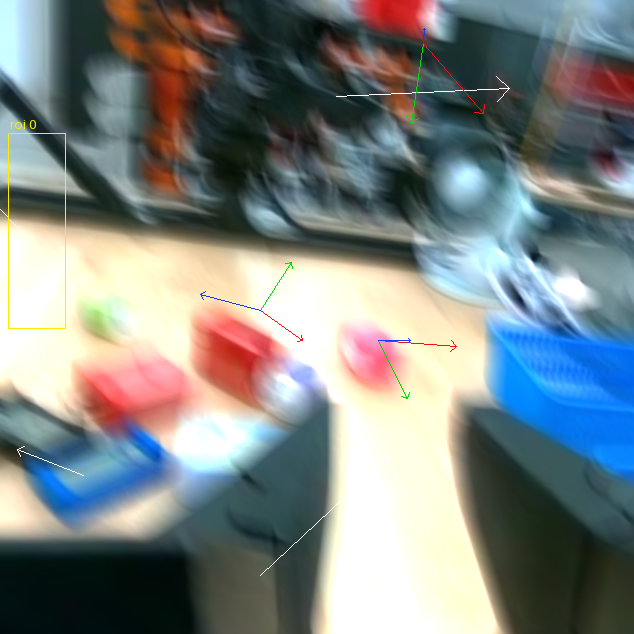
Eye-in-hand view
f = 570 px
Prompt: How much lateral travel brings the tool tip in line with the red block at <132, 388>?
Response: 13.8 cm to the left

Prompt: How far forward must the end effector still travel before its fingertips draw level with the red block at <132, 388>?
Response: approximately 21.8 cm

